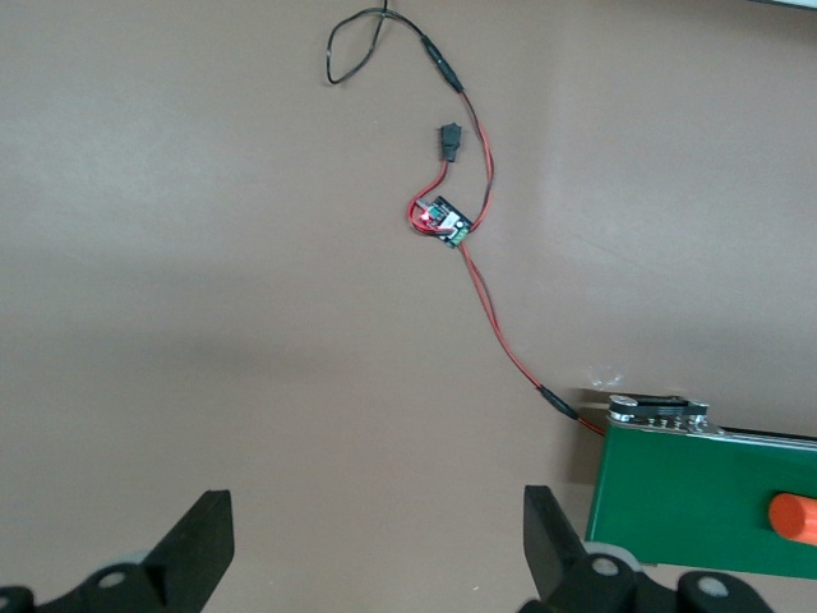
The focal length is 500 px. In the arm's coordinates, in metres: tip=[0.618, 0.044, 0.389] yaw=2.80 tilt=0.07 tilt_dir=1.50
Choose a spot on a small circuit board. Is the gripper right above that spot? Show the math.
Small circuit board: pixel (441, 213)
Going straight down, the gripper lands at: (396, 311)
Offset right in the picture ≈ 0.051 m
Offset up in the picture ≈ 0.106 m
Picture right, in the arm's axes = (cos(yaw), sin(yaw)) = (cos(2.80), sin(2.80)) = (-0.942, 0.335)
Picture up, in the arm's axes = (-sin(yaw), cos(yaw)) = (-0.335, -0.942)
Move = offset right × picture right + offset up × picture up = 0.051 × (-0.942, 0.335) + 0.106 × (-0.335, -0.942) = (-0.084, -0.083) m
Target = tip + move = (0.618, 0.044) + (-0.084, -0.083) = (0.534, -0.039) m
Length of the move = √((-0.084)² + (-0.083)²) = 0.118 m
Lined up (within 0.02 m)? 0.118 ≥ 0.02, so no
